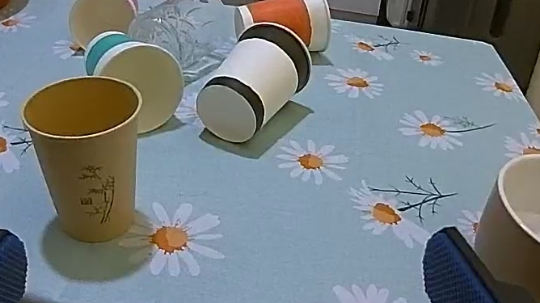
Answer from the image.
Query: Verify: width of the upright paper cup > 10 cm? Return JSON.
Result: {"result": false}
Query: Camera distance of the upright paper cup (cm)? Return JSON.
Result: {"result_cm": 25.7}
